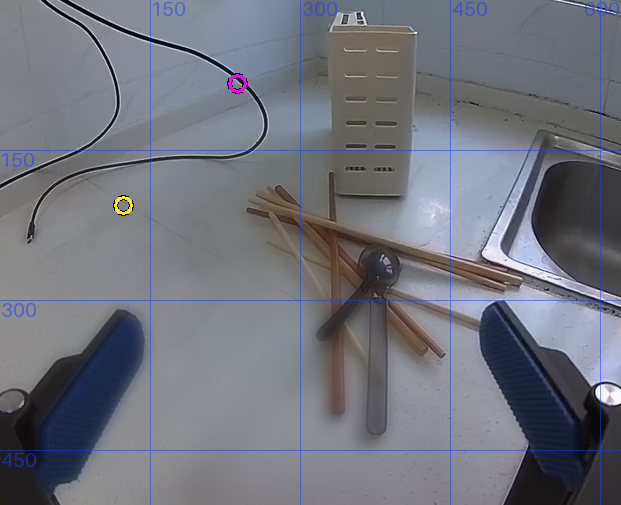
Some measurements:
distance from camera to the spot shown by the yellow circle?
426 millimeters

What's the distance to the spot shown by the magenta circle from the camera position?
671 millimeters

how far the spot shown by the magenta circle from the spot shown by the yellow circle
355 millimeters

